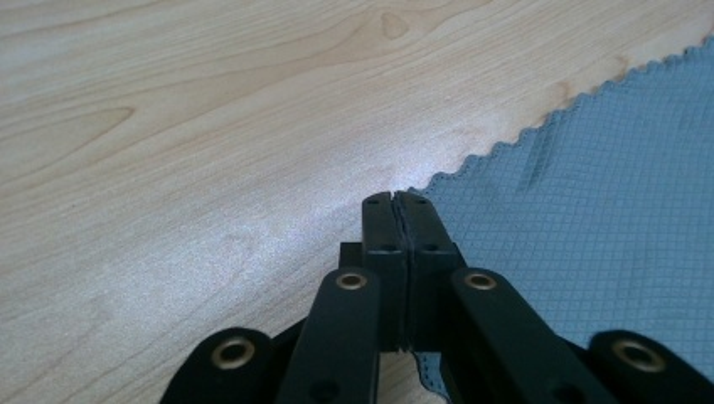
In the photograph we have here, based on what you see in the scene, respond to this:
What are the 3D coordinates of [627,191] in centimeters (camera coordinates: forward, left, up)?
(12.7, -9.6, 0.4)

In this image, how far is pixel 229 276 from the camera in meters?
0.11

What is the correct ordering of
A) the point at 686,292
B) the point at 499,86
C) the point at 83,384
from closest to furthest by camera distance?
the point at 83,384 < the point at 686,292 < the point at 499,86

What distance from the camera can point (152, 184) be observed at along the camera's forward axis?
0.12 meters

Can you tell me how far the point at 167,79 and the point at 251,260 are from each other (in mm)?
77

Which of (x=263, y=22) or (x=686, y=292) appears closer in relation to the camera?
(x=686, y=292)

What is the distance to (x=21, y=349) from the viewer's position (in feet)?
0.31

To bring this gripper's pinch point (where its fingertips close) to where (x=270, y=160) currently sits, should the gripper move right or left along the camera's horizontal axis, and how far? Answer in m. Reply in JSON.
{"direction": "left", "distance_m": 0.039}

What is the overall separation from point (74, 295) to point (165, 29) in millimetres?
103

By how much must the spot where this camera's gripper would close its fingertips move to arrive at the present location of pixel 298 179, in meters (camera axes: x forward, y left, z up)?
(0.008, 0.029, 0.014)

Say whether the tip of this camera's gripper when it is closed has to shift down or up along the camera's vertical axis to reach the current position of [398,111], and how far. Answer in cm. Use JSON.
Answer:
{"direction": "up", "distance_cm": 4.0}

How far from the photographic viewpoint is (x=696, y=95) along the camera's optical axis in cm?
14.9

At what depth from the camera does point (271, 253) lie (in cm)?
10.9

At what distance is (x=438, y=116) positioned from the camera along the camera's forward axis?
0.441ft

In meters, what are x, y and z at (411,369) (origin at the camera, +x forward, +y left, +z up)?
(0.085, -0.013, -0.039)

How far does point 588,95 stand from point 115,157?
17.6 cm

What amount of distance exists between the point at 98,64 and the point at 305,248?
0.343ft

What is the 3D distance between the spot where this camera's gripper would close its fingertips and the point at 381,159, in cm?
2.5

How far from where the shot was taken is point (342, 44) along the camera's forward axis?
146 mm

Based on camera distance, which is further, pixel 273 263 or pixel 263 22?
pixel 263 22

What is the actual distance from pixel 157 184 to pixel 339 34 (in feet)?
0.30

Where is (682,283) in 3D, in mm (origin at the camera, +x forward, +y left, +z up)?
(115, -104, -26)

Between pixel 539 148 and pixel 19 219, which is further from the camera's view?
pixel 539 148

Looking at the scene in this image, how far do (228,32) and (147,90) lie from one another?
0.127ft

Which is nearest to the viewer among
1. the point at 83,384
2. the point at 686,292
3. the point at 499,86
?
the point at 83,384

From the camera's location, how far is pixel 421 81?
0.462 ft

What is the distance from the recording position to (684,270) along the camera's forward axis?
4.59 inches
